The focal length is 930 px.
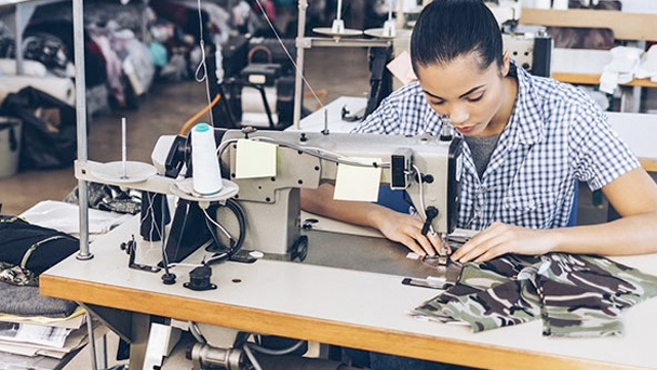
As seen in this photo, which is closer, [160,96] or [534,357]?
[534,357]

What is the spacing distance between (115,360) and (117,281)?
1151 mm

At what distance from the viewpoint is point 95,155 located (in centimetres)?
480

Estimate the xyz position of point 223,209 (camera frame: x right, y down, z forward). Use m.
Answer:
(-0.20, 0.05, 1.77)

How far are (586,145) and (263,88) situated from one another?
2.06m

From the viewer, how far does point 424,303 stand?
1.55 metres

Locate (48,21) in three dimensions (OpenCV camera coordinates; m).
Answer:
(-1.61, -0.94, 5.35)

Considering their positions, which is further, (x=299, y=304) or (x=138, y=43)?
(x=138, y=43)

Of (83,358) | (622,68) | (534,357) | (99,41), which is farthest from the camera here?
(99,41)

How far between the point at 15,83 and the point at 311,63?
3583mm

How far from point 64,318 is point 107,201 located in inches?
20.9

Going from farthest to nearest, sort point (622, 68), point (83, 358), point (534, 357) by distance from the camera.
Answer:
point (622, 68)
point (83, 358)
point (534, 357)

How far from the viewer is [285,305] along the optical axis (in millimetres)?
1539

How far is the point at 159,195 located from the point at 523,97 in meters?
0.75

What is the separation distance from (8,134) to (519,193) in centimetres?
302

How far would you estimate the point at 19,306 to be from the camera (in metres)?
1.84

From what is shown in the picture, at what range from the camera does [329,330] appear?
1483mm

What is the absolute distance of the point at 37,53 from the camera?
4.97m

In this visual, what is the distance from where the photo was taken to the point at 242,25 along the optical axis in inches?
281

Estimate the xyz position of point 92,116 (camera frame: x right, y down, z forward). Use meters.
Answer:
(-1.39, -0.40, 5.48)

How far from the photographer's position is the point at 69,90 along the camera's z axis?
4574 millimetres

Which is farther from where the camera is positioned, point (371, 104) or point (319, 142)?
point (371, 104)

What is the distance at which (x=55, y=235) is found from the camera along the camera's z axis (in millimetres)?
2004
